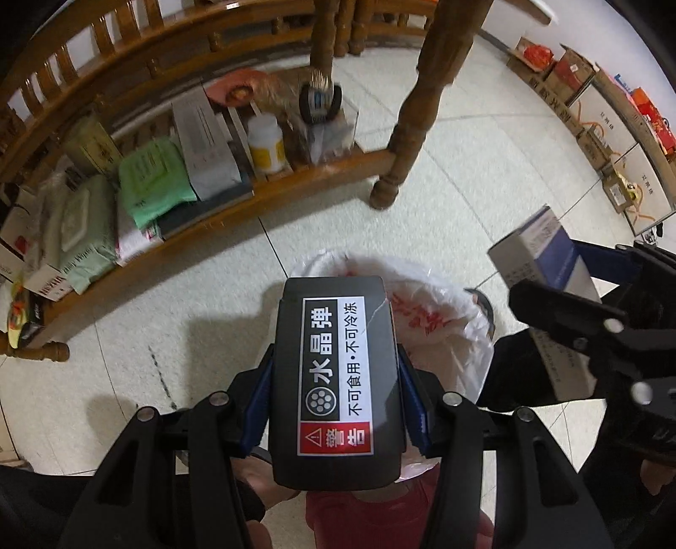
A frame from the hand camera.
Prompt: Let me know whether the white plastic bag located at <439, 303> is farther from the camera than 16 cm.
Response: Yes

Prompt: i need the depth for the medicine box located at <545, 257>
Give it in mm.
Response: About 79 mm from the camera.

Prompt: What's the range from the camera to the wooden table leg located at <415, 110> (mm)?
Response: 298 mm, roughly.

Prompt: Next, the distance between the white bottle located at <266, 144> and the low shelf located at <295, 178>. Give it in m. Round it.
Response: ~0.07 m

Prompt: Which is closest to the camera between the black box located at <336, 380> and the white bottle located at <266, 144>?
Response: The black box, it seems.

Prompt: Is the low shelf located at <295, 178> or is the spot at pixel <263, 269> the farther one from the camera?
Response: Farther: the spot at pixel <263, 269>

